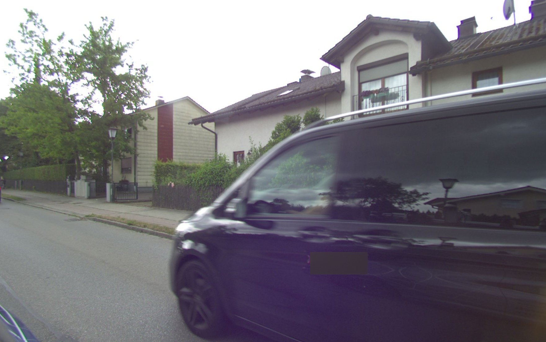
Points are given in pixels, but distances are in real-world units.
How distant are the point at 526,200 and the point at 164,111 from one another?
93.5 ft

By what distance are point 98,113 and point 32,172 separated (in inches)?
477

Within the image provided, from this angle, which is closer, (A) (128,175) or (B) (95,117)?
(B) (95,117)

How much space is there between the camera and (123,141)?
22.3 m

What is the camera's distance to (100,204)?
673 inches

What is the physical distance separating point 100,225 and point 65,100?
1790 centimetres

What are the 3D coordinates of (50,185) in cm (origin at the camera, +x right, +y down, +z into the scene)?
(-1888, 115, 2571)

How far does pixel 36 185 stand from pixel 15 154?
13640 mm

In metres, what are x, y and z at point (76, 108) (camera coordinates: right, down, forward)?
(-15.60, -4.78, 24.04)

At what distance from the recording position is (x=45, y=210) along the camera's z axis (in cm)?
1427

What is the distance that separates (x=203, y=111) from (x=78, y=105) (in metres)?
10.5

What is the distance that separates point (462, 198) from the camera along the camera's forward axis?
176cm

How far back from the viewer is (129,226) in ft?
29.3

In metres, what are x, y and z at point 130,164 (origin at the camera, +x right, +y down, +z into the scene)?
(-12.21, -0.53, 26.21)

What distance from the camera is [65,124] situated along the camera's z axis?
21407 mm

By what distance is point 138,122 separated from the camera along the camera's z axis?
76.2 ft

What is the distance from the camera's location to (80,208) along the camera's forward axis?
14912 millimetres

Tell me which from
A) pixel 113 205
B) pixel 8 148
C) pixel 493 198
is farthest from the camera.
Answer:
pixel 8 148

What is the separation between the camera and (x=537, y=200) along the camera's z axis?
1.38 m

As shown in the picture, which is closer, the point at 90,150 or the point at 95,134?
the point at 95,134

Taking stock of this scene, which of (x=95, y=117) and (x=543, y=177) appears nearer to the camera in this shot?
(x=543, y=177)

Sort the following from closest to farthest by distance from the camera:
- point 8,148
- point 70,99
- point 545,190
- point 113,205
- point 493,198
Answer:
point 545,190 → point 493,198 → point 113,205 → point 70,99 → point 8,148

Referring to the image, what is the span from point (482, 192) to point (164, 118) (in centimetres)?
2809
